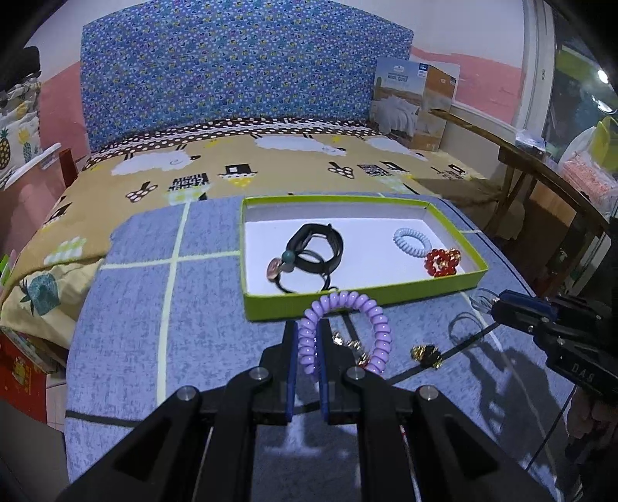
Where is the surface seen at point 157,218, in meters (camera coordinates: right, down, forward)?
(-0.207, -0.066, 0.282)

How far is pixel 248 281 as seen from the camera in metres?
0.220

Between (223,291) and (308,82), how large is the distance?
1.331 metres

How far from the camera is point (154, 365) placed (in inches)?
5.69

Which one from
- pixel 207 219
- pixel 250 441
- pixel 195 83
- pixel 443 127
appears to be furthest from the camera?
pixel 443 127

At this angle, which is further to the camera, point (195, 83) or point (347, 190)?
point (195, 83)

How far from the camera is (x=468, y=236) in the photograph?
337mm

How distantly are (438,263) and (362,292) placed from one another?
0.479 ft

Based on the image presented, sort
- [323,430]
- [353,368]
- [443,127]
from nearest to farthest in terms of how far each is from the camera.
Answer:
[353,368] < [323,430] < [443,127]

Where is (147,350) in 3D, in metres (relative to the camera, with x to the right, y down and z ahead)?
(-0.127, 0.069, 0.152)

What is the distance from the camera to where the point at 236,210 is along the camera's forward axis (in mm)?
309

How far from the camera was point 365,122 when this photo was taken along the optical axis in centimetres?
131.1

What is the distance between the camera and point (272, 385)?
0.228ft

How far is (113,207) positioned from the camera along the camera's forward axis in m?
0.408

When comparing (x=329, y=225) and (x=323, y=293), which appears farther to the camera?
(x=329, y=225)

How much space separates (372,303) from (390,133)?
4.532ft

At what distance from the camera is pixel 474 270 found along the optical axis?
0.251 meters

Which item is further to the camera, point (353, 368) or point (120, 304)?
point (120, 304)

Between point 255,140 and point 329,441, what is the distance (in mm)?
960

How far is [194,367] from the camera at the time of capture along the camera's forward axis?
0.152 metres

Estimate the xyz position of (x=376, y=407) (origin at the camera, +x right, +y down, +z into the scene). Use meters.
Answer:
(0.020, 0.040, 0.057)

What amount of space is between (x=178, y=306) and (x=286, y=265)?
0.361ft

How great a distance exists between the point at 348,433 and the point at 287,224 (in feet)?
0.784
